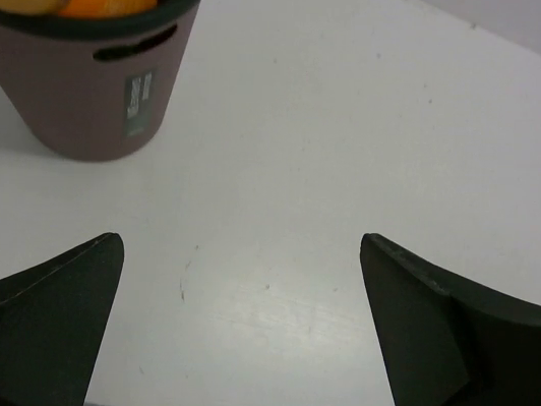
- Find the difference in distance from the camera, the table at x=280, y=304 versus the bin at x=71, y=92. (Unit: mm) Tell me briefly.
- By about 166 millimeters.
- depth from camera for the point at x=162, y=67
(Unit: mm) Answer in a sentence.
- The point at x=162, y=67 sits about 301 millimeters away.
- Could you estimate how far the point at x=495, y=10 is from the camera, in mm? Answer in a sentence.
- It's about 692 millimeters away.
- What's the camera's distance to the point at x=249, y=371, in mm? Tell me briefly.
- About 418 millimeters from the camera.
